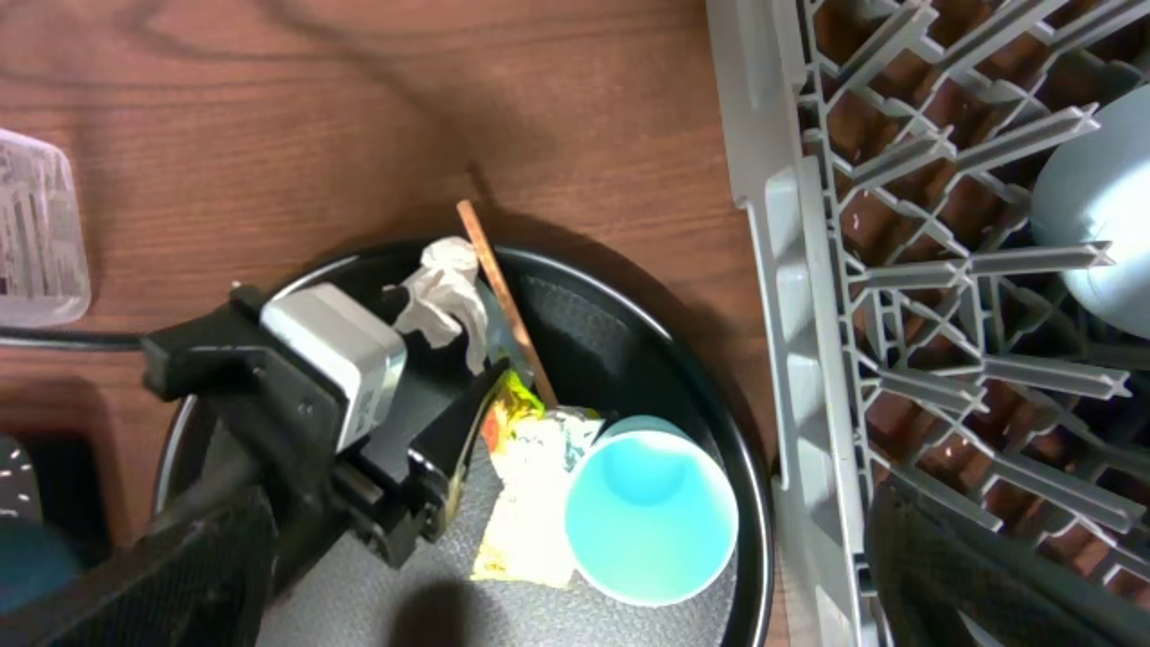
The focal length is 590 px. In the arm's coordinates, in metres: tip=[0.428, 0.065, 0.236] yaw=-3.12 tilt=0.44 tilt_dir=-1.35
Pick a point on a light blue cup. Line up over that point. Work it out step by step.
Light blue cup: at (653, 511)
Spot straight below the gripper: (611, 383)
Error right in the picture ≈ 0.024 m
Error up in the picture ≈ -0.068 m
Picture right, in the arm's axes = (cos(yaw), sin(yaw)) = (cos(-3.12), sin(-3.12)) = (-1.000, -0.022)
Picture up, in the arm's axes = (-sin(yaw), cos(yaw)) = (0.022, -1.000)
Move = error right × picture right + error up × picture up = 0.024 × (-1.000, -0.022) + (-0.068) × (0.022, -1.000) = (-0.025, 0.067) m
Target = tip + move = (0.428, 0.065) + (-0.025, 0.067) = (0.403, 0.132) m
Length of the move = √((-0.025)² + 0.067²) = 0.072 m
Lined up to begin with (within 0.02 m)? 0.072 ≥ 0.02, so no
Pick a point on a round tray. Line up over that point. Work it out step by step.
Round tray: at (624, 369)
Spot straight below the gripper: (611, 383)
Error right in the picture ≈ 0.007 m
Error up in the picture ≈ 0.008 m
Picture right, in the arm's axes = (cos(yaw), sin(yaw)) = (cos(-3.12), sin(-3.12)) = (-1.000, -0.022)
Picture up, in the arm's axes = (-sin(yaw), cos(yaw)) = (0.022, -1.000)
Move = error right × picture right + error up × picture up = 0.007 × (-1.000, -0.022) + 0.008 × (0.022, -1.000) = (-0.007, -0.008) m
Target = tip + move = (0.428, 0.065) + (-0.007, -0.008) = (0.421, 0.057) m
Length of the move = √((-0.007)² + (-0.008)²) = 0.011 m
Lined up to begin with (within 0.02 m)? 0.011 < 0.02, so yes
